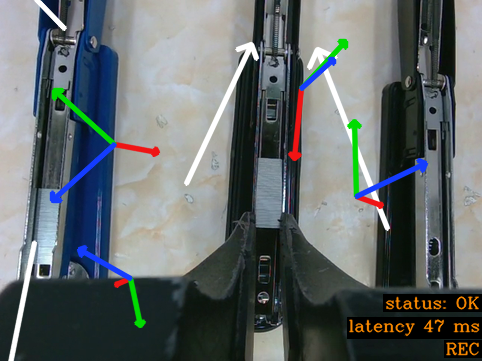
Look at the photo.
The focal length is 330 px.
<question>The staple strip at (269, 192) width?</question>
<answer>1.3 cm.</answer>
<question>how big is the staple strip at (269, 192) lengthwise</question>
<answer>3.4 cm.</answer>
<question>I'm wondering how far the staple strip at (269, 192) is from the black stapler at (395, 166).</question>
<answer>7.5 cm.</answer>
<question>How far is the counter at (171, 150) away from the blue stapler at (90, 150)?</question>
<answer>4.2 cm.</answer>
